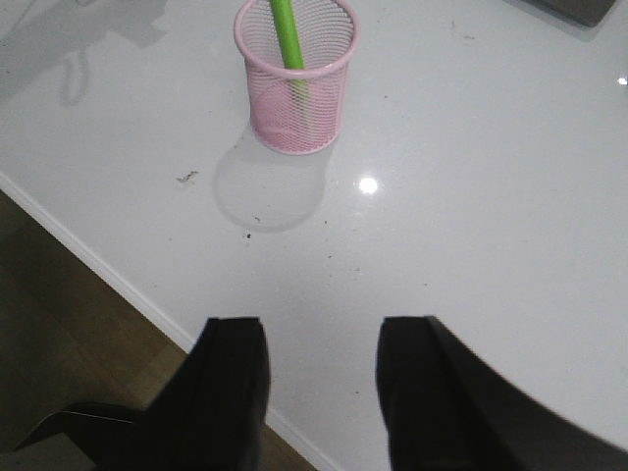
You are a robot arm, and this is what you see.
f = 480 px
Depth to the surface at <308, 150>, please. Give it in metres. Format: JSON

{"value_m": 0.410}

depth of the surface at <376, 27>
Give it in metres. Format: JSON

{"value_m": 0.489}

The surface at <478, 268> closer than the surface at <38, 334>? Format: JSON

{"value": true}

